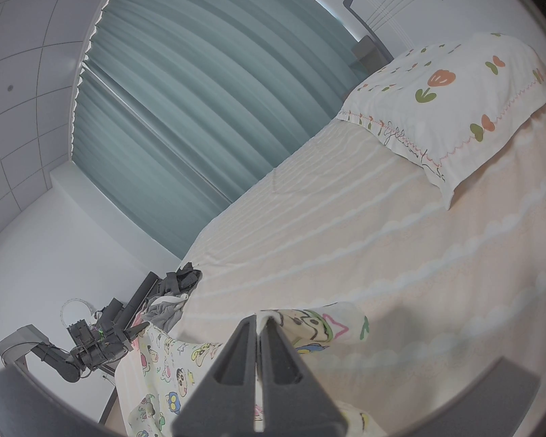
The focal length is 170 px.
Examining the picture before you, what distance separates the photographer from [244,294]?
1.182 ft

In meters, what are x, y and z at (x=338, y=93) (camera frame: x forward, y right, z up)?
(1.052, 0.471, 0.864)

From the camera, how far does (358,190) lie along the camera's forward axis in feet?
1.079

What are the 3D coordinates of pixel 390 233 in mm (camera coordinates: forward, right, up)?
(212, 156, -19)

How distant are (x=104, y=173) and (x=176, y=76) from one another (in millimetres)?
1819

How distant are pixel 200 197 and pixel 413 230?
1.809 m

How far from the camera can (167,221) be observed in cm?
204.9

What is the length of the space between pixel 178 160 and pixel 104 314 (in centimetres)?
213.8

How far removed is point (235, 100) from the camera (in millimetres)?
1158

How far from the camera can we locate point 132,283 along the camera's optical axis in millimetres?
1964

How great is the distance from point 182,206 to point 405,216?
2.031 meters

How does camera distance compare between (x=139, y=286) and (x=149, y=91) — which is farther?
(x=139, y=286)

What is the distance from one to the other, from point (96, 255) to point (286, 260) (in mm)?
2908

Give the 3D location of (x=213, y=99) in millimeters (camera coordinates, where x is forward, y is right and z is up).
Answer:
(1163, -435, 931)

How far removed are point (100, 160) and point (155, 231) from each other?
4.281ft

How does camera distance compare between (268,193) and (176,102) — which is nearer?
(268,193)

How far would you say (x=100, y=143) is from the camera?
1459 mm

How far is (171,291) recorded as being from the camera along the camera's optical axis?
613mm

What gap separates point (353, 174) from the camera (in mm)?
378

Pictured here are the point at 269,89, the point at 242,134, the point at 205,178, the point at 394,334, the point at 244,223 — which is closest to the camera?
the point at 394,334

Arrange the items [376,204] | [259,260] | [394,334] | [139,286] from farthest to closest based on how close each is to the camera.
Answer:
[139,286], [259,260], [376,204], [394,334]

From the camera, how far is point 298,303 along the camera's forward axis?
243 millimetres
